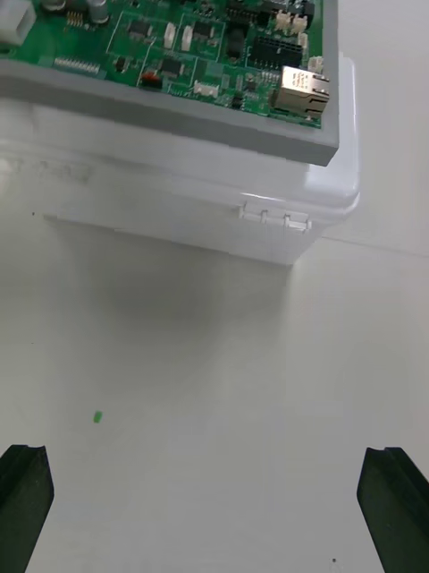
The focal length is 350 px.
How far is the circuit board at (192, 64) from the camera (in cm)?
18.4
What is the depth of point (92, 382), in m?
0.27
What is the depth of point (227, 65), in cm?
18.9
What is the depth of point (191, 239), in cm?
30.3
